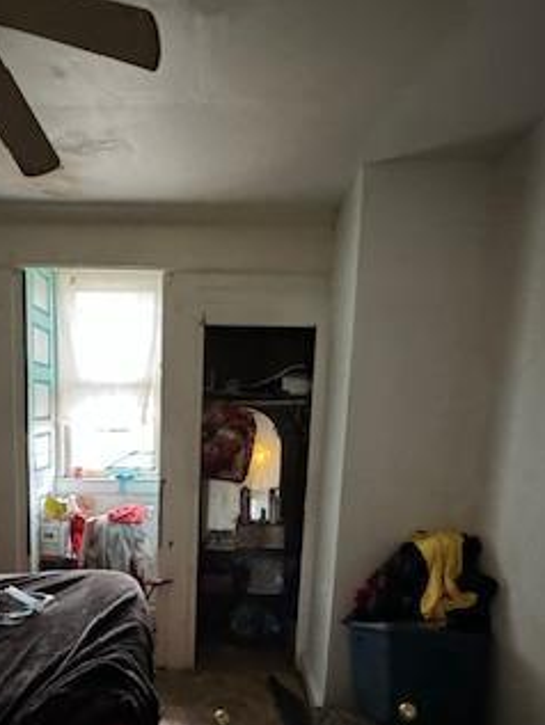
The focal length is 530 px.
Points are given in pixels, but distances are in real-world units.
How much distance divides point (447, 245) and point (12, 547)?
2.63m

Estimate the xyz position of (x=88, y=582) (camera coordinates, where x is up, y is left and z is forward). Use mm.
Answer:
(-975, 816, 2104)

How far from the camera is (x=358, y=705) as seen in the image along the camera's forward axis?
2111 mm

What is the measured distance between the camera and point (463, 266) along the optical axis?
2.52 m

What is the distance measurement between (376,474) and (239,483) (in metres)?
0.88

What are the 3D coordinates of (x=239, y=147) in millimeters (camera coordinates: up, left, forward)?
(774, 164, 2393)

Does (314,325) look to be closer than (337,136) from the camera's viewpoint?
No

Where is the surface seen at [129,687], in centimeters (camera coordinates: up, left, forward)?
(-92, 40, 128)

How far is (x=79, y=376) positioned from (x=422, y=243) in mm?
2466

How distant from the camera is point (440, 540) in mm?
2175

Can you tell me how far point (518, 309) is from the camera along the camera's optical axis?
2242 millimetres

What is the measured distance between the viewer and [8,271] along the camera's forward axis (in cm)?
288

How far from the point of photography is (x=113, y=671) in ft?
4.33

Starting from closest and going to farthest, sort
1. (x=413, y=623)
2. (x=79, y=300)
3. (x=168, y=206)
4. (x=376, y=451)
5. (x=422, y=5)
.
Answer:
(x=422, y=5) < (x=413, y=623) < (x=376, y=451) < (x=168, y=206) < (x=79, y=300)

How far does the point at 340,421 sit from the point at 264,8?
149cm

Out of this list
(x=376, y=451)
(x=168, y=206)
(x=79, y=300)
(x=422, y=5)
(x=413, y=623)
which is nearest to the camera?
(x=422, y=5)

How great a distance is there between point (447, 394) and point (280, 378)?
95 centimetres

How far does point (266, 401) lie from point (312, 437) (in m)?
0.34

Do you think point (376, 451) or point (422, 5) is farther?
point (376, 451)

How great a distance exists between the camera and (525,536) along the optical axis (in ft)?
6.34

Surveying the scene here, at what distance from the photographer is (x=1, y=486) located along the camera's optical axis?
2730 millimetres

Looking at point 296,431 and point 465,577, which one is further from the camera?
point 296,431

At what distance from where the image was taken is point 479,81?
2036mm
